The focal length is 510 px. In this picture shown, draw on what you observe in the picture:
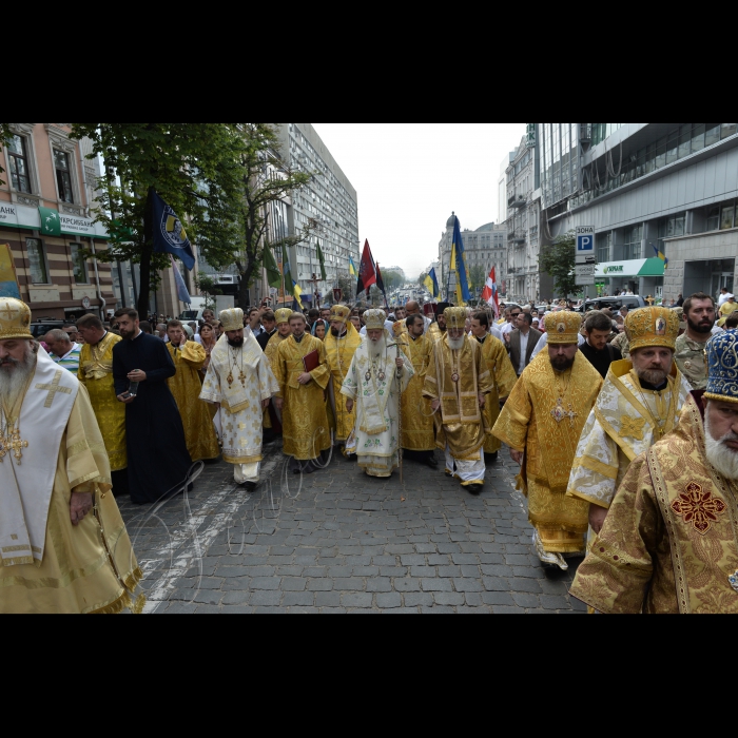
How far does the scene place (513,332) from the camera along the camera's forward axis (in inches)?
346

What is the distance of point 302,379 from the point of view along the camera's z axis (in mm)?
6836

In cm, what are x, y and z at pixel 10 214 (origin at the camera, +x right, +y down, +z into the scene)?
(-1286, -553, 1827)

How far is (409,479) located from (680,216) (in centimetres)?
3153

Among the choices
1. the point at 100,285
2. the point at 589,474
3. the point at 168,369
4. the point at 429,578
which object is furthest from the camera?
the point at 100,285

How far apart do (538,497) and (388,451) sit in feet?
8.35

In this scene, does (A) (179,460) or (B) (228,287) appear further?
(B) (228,287)

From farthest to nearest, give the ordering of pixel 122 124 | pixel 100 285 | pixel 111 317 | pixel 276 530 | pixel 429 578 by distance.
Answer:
1. pixel 100 285
2. pixel 111 317
3. pixel 122 124
4. pixel 276 530
5. pixel 429 578

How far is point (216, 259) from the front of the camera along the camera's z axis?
1778cm

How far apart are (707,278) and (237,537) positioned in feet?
99.2

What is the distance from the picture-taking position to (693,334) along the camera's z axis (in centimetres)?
487

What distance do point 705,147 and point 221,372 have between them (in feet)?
98.6

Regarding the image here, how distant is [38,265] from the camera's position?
2034cm

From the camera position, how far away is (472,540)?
465cm

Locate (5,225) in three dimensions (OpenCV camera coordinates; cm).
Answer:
(-1292, -512, 1814)

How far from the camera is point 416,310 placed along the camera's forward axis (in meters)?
9.80

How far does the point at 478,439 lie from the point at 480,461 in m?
0.26

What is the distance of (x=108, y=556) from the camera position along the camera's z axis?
10.6 feet

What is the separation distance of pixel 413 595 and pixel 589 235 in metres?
9.05

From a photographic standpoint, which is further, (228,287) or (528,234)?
(528,234)

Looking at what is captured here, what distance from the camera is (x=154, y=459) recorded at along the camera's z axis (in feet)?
19.5

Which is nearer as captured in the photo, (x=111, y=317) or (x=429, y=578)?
(x=429, y=578)

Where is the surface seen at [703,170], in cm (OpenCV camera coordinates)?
(1754, -1041, 2672)
